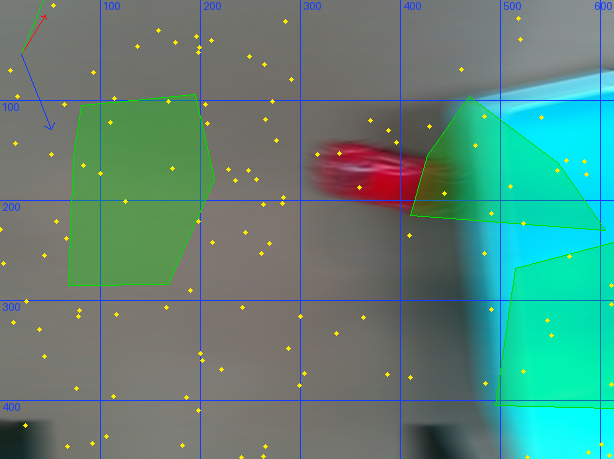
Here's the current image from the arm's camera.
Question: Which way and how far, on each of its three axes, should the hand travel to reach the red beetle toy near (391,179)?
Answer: right: 106 mm, up: 41 mm and forward: 350 mm

